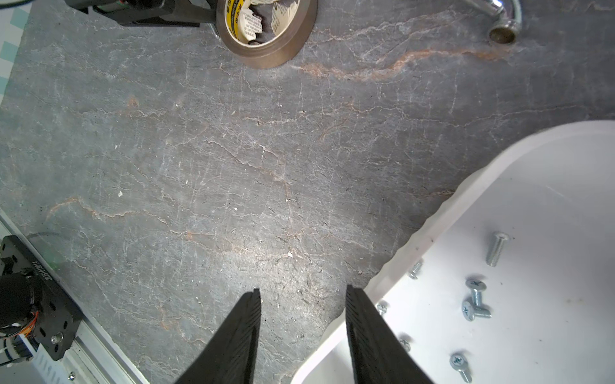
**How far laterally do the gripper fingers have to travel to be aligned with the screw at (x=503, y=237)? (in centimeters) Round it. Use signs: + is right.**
+14

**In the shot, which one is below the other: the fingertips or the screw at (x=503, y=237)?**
the fingertips

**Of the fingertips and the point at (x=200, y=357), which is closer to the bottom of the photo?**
the point at (x=200, y=357)

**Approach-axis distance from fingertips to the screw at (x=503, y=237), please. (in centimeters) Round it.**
6

